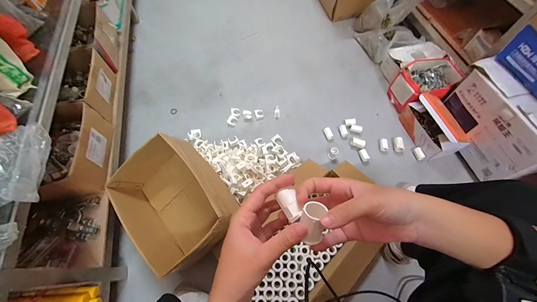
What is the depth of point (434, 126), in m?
0.701
